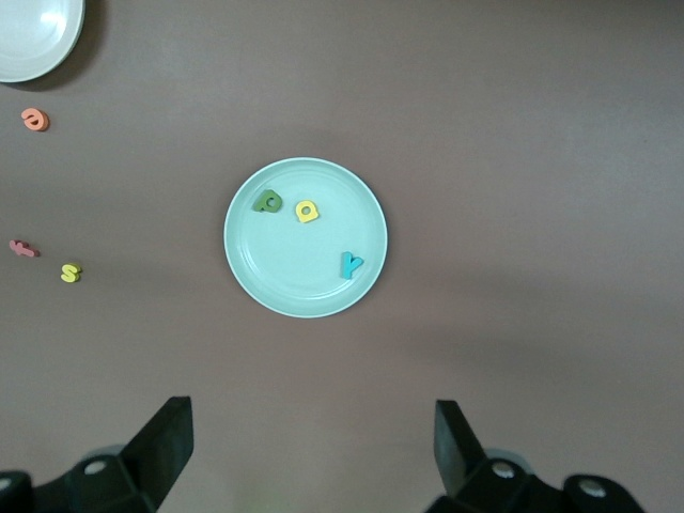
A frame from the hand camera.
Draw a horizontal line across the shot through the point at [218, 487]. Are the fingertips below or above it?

above

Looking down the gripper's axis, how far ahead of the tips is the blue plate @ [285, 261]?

about 14.7 in

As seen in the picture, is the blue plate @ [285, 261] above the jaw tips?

yep

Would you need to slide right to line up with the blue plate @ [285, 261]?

nope

